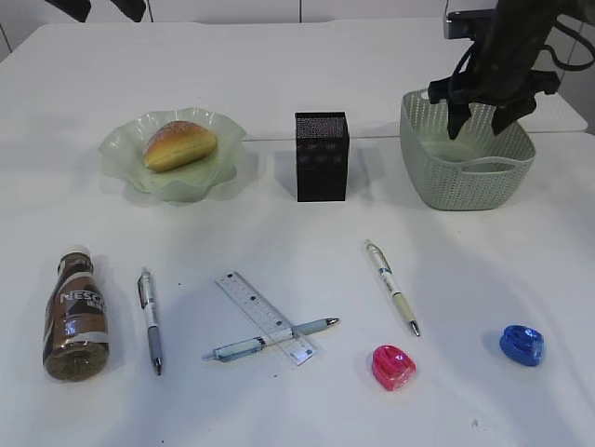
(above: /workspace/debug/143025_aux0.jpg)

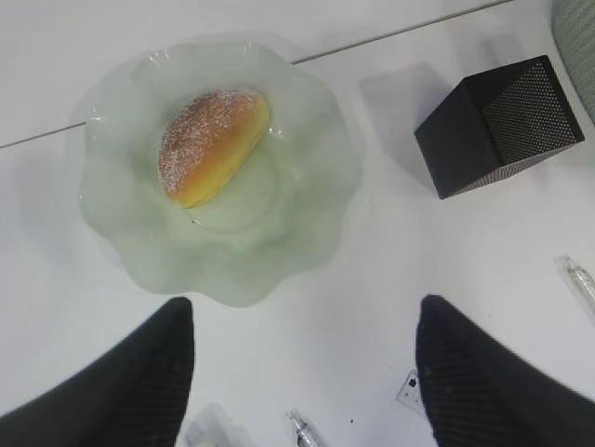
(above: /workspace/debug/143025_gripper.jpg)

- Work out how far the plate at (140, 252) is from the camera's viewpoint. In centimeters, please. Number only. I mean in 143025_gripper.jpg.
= 35.5
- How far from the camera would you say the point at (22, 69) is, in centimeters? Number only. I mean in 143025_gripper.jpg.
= 41.9
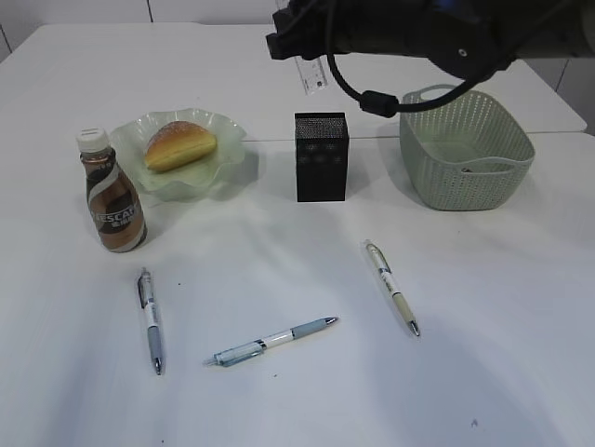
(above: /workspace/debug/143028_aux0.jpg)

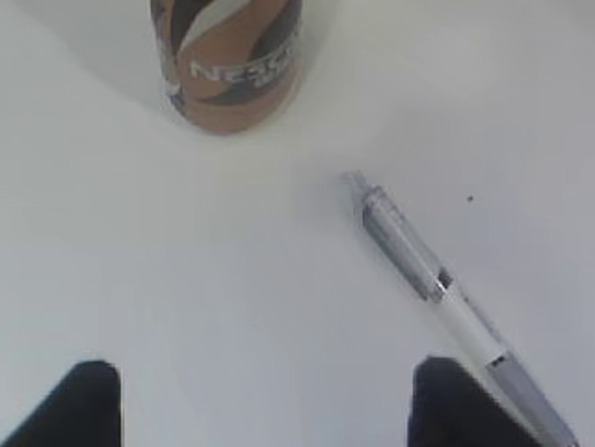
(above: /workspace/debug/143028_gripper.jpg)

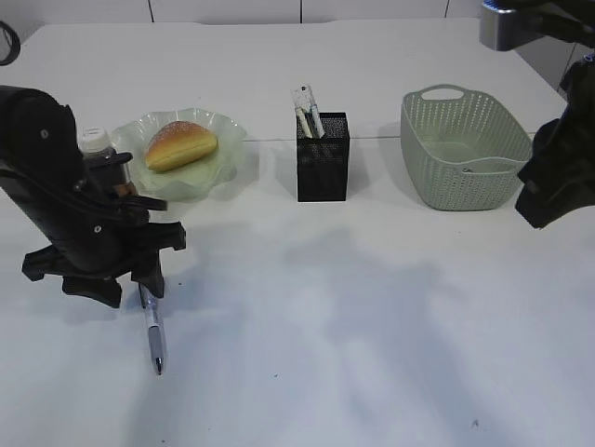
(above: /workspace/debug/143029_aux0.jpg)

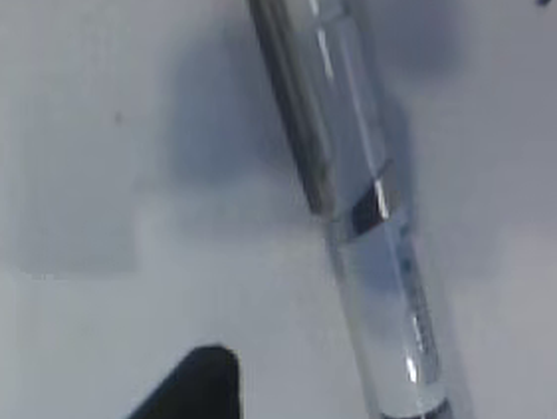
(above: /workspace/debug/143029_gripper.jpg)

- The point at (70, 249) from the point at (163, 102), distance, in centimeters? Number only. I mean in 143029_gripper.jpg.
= 2.7
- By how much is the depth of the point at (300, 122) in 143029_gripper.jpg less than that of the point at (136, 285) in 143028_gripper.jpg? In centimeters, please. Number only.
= 22.6
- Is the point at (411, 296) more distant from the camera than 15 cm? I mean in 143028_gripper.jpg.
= Yes
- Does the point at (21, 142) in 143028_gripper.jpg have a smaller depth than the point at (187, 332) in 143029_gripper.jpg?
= No
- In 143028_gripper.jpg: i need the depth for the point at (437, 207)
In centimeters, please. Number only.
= 39.0
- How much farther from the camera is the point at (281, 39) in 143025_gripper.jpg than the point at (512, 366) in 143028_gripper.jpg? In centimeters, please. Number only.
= 8.7
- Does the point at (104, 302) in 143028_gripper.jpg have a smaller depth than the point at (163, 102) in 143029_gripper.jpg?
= No
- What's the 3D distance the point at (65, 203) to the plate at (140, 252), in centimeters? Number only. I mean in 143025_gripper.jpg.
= 9.9
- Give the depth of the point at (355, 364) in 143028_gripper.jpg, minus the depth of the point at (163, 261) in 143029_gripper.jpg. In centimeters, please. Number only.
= 21.0
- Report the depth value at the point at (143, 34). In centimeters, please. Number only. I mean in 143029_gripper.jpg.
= 14.8
